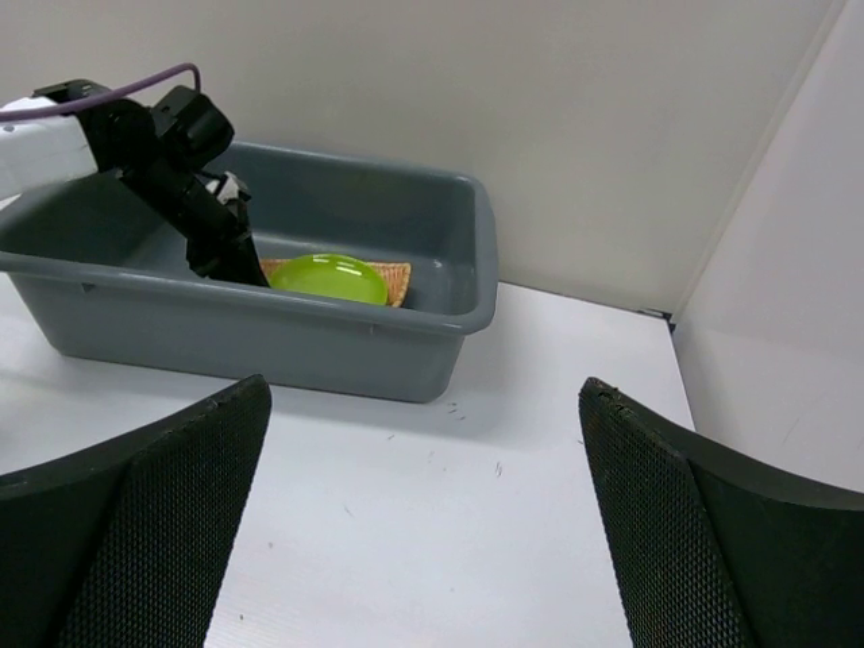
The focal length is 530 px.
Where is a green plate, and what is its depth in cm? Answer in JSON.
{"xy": [328, 276], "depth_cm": 70.1}
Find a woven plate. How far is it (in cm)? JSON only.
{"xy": [397, 273], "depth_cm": 73.2}
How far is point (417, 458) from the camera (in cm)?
54.4
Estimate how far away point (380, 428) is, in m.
0.57
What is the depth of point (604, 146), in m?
0.70
